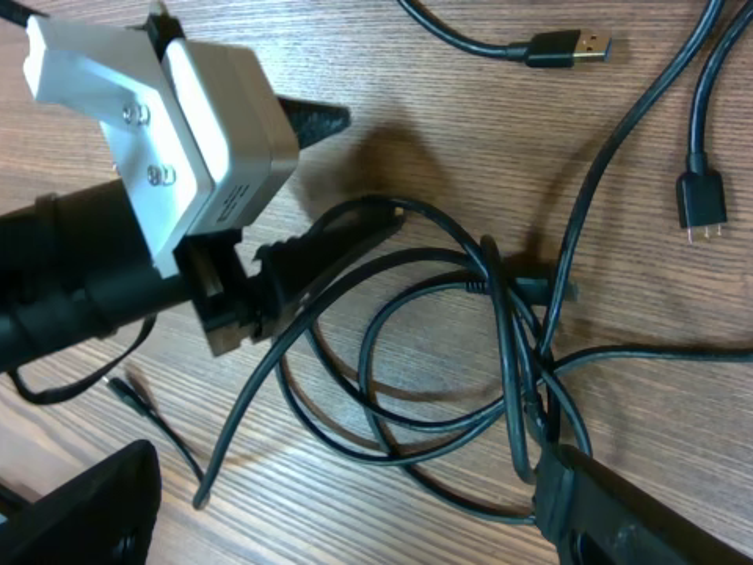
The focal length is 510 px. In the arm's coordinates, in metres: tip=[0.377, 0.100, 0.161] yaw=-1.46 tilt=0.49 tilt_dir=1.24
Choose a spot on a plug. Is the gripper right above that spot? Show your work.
Plug: pixel (700, 185)
Spot straight below the gripper: (499, 300)
Error right in the picture ≈ 0.069 m
Error up in the picture ≈ 0.048 m
Picture right, in the arm's axes = (cos(yaw), sin(yaw)) = (cos(-1.46), sin(-1.46)) = (0.111, -0.994)
Picture up, in the arm's axes = (-sin(yaw), cos(yaw)) = (0.994, 0.111)
Move = error right × picture right + error up × picture up = 0.069 × (0.111, -0.994) + 0.048 × (0.994, 0.111) = (0.055, -0.063) m
New position = tip + move = (0.377, 0.100) + (0.055, -0.063) = (0.432, 0.037) m
Length of the move = √(0.055² + (-0.063)²) = 0.084 m
Lined up (within 0.02 m)? 0.084 ≥ 0.02, so no
